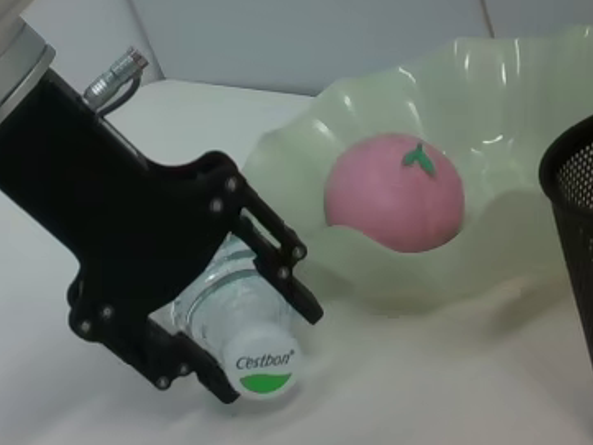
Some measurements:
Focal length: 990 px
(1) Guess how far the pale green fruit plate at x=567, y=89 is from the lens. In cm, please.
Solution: About 52.2 cm.
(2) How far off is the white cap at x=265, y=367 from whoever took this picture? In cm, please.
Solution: About 39.6 cm.
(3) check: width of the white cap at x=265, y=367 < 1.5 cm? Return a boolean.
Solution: False
